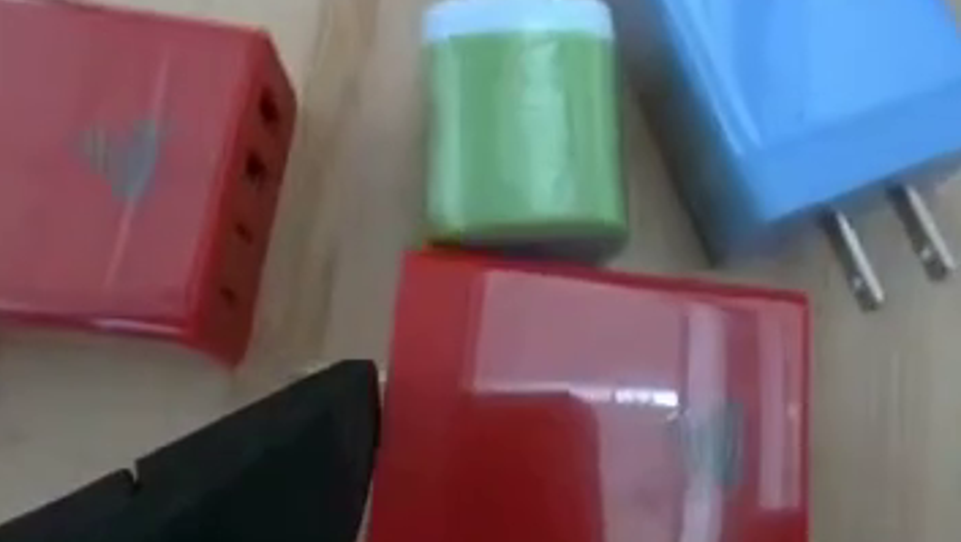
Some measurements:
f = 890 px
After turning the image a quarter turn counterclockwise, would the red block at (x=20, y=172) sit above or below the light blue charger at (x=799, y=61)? below
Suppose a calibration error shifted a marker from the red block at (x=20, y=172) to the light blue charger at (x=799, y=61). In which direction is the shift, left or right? right
